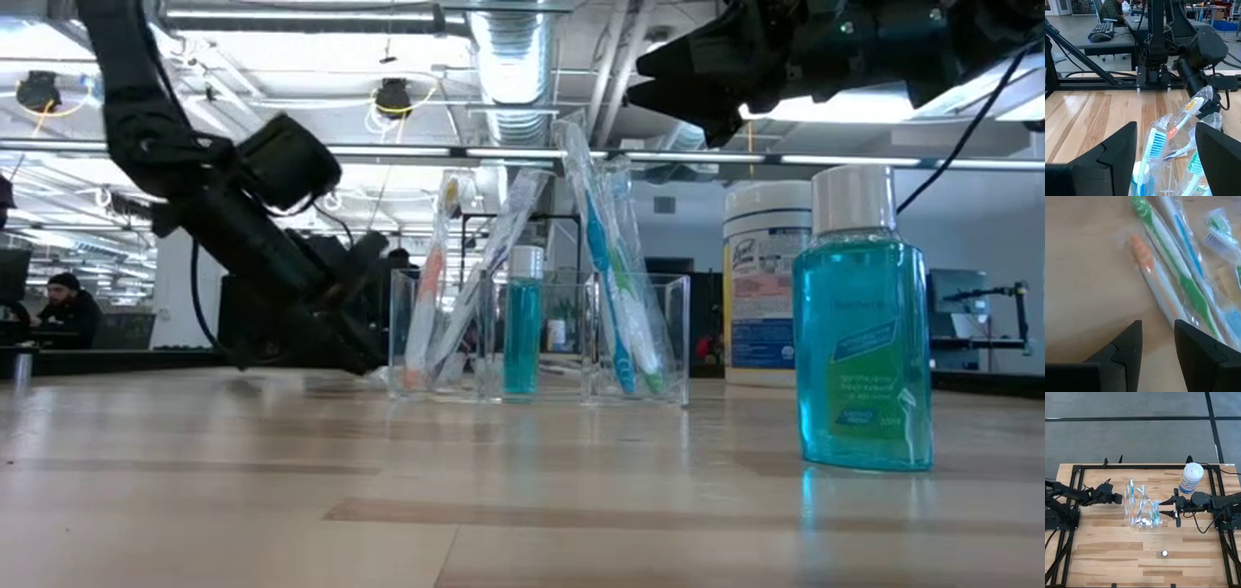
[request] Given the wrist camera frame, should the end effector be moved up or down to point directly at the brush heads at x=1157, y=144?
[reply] down
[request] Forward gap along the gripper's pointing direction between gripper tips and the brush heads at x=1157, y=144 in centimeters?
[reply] ~5.2 centimeters
